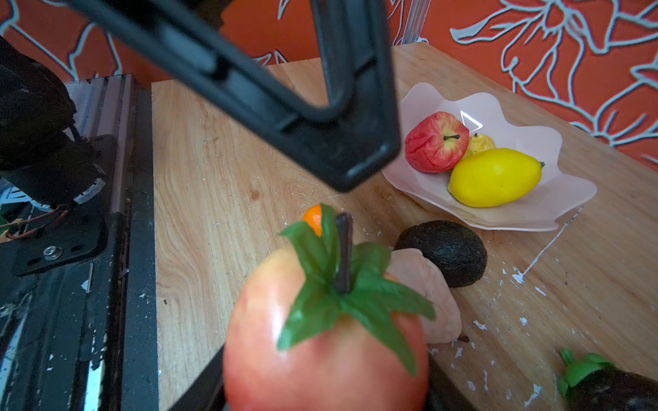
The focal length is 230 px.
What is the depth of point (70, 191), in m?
0.265
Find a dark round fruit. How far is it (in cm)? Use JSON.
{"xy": [449, 243], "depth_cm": 20.8}
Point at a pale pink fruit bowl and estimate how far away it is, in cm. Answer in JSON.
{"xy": [560, 191], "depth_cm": 25.9}
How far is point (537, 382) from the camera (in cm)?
19.4
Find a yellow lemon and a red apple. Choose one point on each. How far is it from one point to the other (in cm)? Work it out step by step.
Yellow lemon: pixel (499, 174), depth ~ 24.9 cm
Red apple: pixel (437, 141), depth ~ 28.6 cm
Difference in the image plane ~ 6.4 cm
Depth difference = 28.6 - 24.9 = 3.7 cm
Straight-line distance = sqrt(difference in the image plane**2 + depth difference**2) = sqrt(6.4**2 + 3.7**2) = 7.4 cm
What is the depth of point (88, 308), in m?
0.213
